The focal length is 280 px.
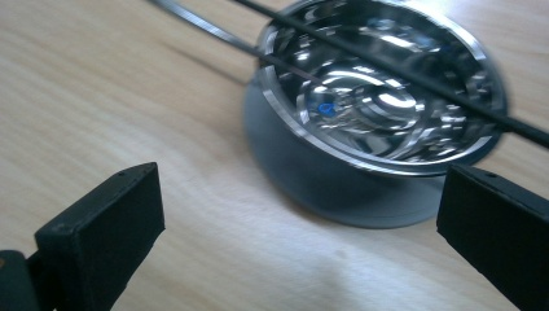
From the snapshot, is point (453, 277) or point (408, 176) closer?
point (408, 176)

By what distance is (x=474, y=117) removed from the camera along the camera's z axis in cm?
14.7

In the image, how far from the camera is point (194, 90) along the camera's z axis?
200 millimetres

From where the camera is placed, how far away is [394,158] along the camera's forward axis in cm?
17.2

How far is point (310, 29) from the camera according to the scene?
0.16 metres

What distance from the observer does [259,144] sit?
176 mm

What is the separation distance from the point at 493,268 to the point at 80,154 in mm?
200

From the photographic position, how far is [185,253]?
14.5 centimetres

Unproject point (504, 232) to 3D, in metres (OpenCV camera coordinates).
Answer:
(0.055, 0.019, 0.067)

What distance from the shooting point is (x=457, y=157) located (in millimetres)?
127

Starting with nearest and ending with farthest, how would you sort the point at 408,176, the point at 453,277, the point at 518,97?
the point at 408,176 → the point at 453,277 → the point at 518,97

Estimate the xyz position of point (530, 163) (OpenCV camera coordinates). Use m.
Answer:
(0.172, 0.006, 0.188)

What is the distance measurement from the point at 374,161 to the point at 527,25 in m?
0.28

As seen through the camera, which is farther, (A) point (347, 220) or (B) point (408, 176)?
(A) point (347, 220)

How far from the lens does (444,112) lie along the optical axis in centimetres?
17.2

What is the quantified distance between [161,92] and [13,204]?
0.341ft

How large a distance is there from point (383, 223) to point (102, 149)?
0.17m

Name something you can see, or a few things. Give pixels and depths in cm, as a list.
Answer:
- bowl [382, 110]: 18.3 cm
